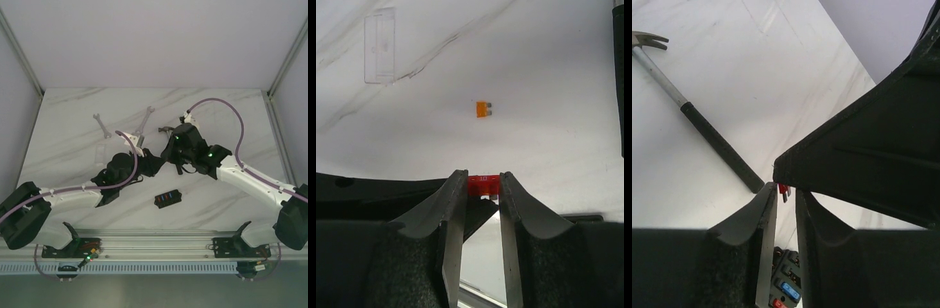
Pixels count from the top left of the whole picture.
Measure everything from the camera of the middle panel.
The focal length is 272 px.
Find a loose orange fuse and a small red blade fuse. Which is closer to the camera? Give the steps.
Loose orange fuse: pixel (484, 109), depth ≈ 32.2 cm
Small red blade fuse: pixel (484, 178), depth ≈ 15.1 cm
Depths: 15.1 < 32.2
Answer: small red blade fuse
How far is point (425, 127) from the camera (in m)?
0.371
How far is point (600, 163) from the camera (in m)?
0.267
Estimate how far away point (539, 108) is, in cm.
29.0
